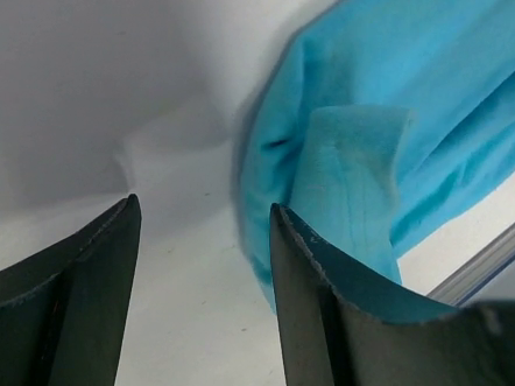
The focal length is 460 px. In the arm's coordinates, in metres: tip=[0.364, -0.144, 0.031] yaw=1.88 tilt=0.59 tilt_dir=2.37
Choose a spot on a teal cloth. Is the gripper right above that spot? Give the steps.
Teal cloth: at (424, 106)
Spot straight below the gripper: (175, 175)
Offset right in the image ≈ 0.125 m
Offset up in the image ≈ -0.003 m
Image right, in the arm's axes = (cos(yaw), sin(yaw)) = (cos(1.88), sin(1.88)) = (-0.304, 0.953)
Image up, in the arm's axes = (-sin(yaw), cos(yaw)) = (-0.953, -0.304)
Move = offset right × image right + offset up × image up = 0.125 × (-0.304, 0.953) + (-0.003) × (-0.953, -0.304) = (-0.035, 0.120) m
New position = tip + move = (0.364, -0.144) + (-0.035, 0.120) = (0.329, -0.024) m
Length of the move = √((-0.035)² + 0.120²) = 0.125 m
Lined up (within 0.02 m)? 0.125 ≥ 0.02, so no
